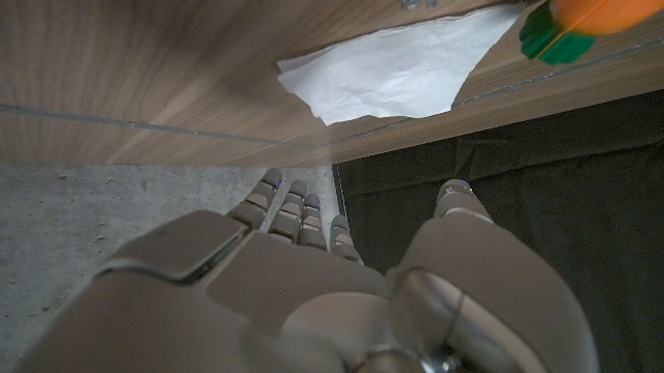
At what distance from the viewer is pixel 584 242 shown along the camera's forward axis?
41.0 cm

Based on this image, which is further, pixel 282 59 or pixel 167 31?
pixel 282 59

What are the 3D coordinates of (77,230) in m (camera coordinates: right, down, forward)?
(-0.383, 0.049, 0.341)

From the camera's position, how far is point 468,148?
51.6cm

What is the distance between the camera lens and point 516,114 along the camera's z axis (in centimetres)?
38.6

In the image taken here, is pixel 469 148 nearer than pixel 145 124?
No

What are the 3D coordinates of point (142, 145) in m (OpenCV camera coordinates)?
(-0.243, -0.057, 0.289)

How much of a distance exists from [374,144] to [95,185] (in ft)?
1.570

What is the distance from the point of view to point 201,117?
23.0 centimetres

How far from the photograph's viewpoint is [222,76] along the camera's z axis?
164 mm

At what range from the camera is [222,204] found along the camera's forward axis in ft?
1.674

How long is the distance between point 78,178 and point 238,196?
0.827ft

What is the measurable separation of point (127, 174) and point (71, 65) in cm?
32.6

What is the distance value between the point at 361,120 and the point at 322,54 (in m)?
0.163

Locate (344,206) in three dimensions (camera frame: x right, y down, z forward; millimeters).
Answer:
(30, 37, 759)

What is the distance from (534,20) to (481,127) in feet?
1.331

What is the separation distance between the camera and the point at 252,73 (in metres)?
0.166

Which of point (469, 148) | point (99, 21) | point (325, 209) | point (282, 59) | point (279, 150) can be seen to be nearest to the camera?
point (99, 21)

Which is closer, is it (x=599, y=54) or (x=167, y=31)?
(x=167, y=31)

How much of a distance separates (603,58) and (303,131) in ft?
1.025

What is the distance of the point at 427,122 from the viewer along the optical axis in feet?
1.206

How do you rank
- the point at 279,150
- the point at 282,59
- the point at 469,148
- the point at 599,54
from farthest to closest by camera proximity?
1. the point at 469,148
2. the point at 279,150
3. the point at 599,54
4. the point at 282,59

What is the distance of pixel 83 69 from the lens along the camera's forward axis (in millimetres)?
138
